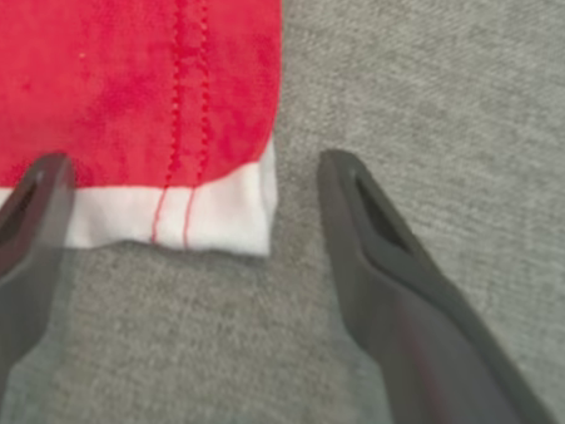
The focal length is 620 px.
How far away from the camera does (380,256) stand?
85 millimetres

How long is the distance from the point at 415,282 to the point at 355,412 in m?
0.03

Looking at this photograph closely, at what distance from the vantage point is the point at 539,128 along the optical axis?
0.358ft

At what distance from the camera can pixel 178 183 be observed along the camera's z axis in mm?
97

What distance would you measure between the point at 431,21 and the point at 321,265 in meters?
0.05

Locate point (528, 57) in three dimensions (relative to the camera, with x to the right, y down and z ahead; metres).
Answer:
(0.042, -0.027, 0.112)

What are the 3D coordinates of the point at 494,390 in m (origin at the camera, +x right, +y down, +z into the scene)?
(0.022, 0.018, 0.072)

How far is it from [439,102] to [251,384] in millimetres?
55

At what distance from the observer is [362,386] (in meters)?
0.10

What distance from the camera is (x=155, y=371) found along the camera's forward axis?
94 mm

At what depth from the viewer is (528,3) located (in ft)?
0.38

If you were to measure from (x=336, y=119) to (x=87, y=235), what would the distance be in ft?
0.15

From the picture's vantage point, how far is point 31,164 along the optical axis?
89 mm

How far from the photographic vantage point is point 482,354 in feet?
0.25

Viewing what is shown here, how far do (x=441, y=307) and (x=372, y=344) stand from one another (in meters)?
0.01

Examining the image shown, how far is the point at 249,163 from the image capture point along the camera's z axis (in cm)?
9.9

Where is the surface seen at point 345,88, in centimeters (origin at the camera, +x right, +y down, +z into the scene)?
(1.1, -2.1, 10.6)
